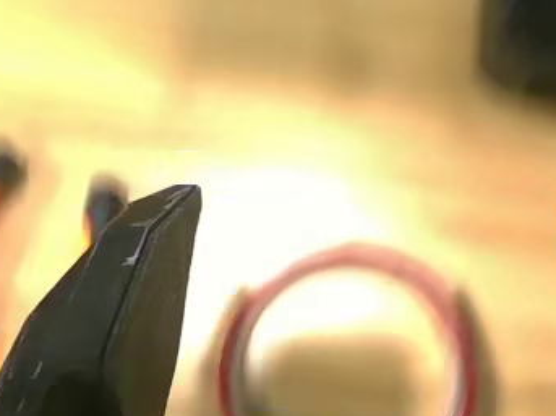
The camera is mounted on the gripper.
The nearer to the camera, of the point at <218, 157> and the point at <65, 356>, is the point at <65, 356>.
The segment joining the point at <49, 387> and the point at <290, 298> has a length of 0.166 m.
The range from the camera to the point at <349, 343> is 0.234 m.
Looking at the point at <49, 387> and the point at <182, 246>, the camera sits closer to the point at <49, 387>.
